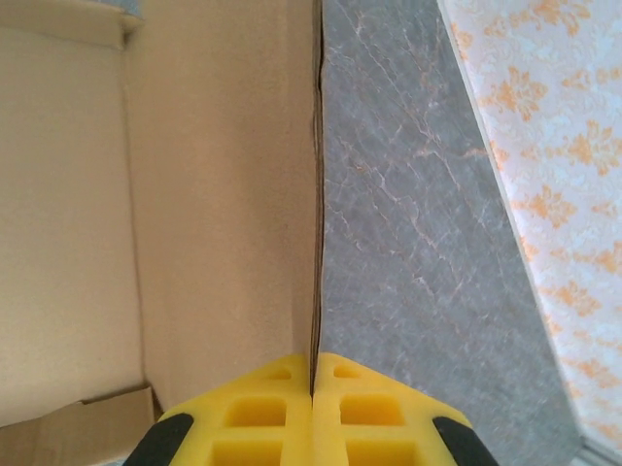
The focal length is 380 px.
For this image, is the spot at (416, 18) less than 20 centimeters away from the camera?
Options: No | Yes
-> No
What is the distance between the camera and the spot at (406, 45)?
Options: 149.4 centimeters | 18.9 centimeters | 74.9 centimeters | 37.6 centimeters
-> 37.6 centimeters
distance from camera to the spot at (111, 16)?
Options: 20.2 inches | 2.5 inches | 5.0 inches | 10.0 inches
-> 10.0 inches
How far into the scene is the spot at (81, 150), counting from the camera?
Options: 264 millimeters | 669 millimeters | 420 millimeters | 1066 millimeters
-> 264 millimeters
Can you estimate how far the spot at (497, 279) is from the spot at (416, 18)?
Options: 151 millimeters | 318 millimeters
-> 318 millimeters
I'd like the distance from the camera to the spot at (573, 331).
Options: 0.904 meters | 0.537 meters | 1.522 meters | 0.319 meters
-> 0.537 meters
